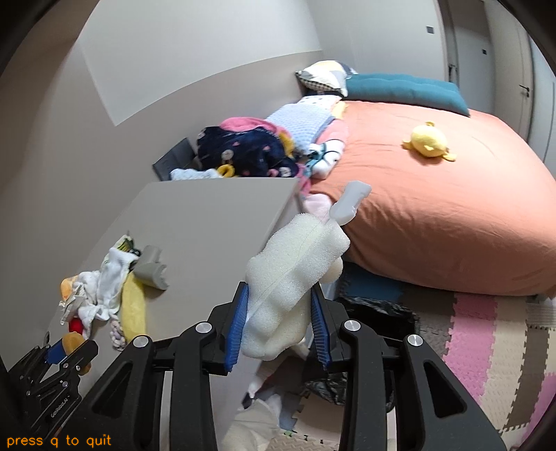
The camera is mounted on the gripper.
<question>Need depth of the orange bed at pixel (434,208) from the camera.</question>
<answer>The orange bed at pixel (434,208) appears at a camera distance of 59.0 centimeters.</answer>
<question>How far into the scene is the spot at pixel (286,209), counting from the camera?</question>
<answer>As far as I can tell, the spot at pixel (286,209) is 33.3 centimeters from the camera.</answer>
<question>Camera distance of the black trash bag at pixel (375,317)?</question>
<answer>Seen from the camera, the black trash bag at pixel (375,317) lies at a depth of 67.3 centimeters.</answer>
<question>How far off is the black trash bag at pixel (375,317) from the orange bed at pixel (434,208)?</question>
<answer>A straight line from the orange bed at pixel (434,208) to the black trash bag at pixel (375,317) would be 44.2 centimeters long.</answer>
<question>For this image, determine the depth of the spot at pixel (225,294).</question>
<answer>The spot at pixel (225,294) lies at roughly 24.2 centimeters from the camera.</answer>
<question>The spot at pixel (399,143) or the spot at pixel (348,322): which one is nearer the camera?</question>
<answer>Between the spot at pixel (399,143) and the spot at pixel (348,322), the one that comes first in depth is the spot at pixel (348,322).</answer>
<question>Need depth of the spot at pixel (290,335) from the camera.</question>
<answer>As far as I can tell, the spot at pixel (290,335) is 11.1 centimeters from the camera.</answer>
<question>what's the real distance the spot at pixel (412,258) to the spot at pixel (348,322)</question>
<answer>Going straight from the spot at pixel (412,258) to the spot at pixel (348,322) covers 80.3 centimeters.</answer>
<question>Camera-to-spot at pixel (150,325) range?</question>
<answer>Relative to the camera, the spot at pixel (150,325) sits at a depth of 23.3 centimeters.</answer>
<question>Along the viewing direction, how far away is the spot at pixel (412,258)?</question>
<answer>From where the picture was taken, the spot at pixel (412,258) is about 70.9 centimeters away.</answer>
